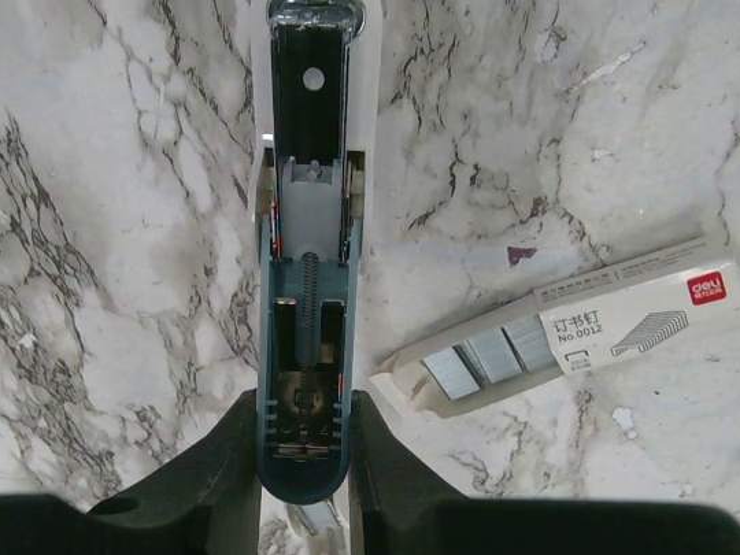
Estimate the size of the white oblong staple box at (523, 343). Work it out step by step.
Physical size ≈ 11.8 cm
Edge pixels: (377, 389), (737, 276)
Apparent size = √((737 − 377)² + (389 − 276)²) = 377 px
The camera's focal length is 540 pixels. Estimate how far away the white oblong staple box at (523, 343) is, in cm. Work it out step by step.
Distance from the camera = focal length × physical size / apparent size = 540 × 11.8 / 377 = 16.9 cm
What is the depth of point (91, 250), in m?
0.20
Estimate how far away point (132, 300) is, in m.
0.21
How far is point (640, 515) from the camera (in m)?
0.03
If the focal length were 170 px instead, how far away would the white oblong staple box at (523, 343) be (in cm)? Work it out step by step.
Distance from the camera = focal length × physical size / apparent size = 170 × 11.8 / 377 = 5.3 cm
